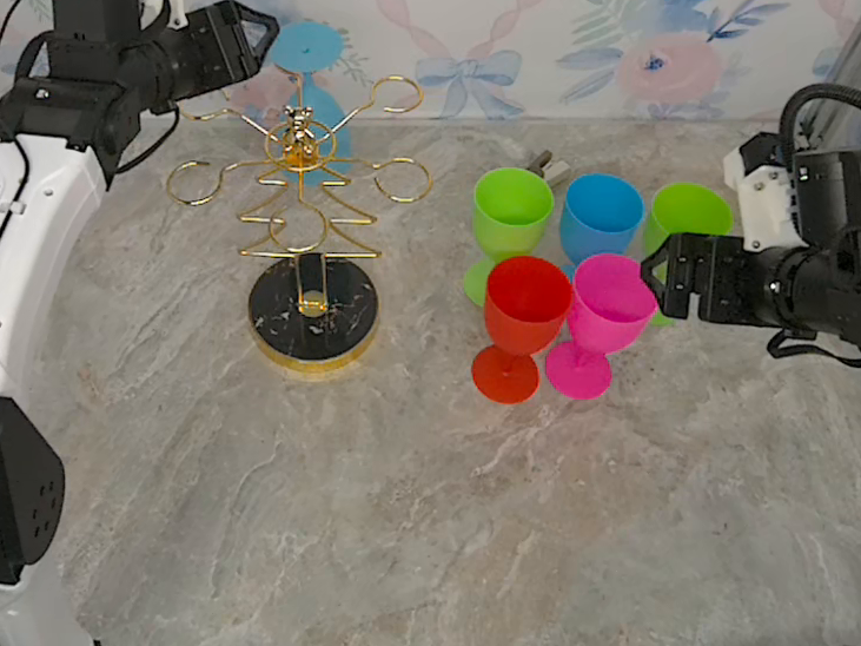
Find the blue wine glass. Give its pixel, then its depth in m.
(600, 213), 0.930 m
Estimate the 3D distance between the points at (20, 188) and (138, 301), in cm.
52.4
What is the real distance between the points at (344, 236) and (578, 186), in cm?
26.3
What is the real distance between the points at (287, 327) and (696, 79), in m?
0.672
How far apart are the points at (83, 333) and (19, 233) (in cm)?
52.3
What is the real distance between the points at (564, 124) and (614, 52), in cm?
12.2
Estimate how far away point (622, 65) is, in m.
1.202
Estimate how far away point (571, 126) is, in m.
1.244
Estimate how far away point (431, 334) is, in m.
1.027
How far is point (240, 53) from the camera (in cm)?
72.6
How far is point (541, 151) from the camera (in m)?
1.193
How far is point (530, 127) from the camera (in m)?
1.242
